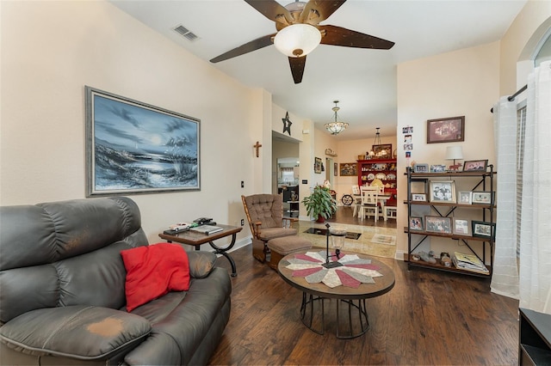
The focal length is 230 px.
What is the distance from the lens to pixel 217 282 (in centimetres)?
173

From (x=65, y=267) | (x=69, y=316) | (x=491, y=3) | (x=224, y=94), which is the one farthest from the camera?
(x=224, y=94)

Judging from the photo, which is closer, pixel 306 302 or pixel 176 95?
pixel 306 302

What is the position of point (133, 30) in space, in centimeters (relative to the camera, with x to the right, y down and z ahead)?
(-153, -165, 245)

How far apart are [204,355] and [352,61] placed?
378 cm

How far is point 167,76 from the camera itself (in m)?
2.82

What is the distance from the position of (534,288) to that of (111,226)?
3.23m

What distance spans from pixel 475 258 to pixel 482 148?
144cm

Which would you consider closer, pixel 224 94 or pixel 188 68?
pixel 188 68

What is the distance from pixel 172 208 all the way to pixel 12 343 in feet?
6.39

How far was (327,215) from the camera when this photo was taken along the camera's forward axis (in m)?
5.91

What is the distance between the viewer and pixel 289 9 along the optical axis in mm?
1864

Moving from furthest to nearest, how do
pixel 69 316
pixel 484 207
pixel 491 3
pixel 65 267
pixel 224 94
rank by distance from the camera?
1. pixel 224 94
2. pixel 484 207
3. pixel 491 3
4. pixel 65 267
5. pixel 69 316

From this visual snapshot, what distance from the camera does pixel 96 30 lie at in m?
2.15

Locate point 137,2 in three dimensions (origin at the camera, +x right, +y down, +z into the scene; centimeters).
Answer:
(-137, -179, 224)

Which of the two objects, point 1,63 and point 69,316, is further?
point 1,63

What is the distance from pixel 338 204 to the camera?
9648 mm

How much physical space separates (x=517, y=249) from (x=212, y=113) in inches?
164

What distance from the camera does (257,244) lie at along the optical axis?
136 inches

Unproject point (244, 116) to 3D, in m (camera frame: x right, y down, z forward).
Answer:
(-0.58, -1.23, 4.19)

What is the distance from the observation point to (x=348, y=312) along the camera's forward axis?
83.6 inches

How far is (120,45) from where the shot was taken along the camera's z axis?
2.34 meters

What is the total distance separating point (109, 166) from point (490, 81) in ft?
15.1
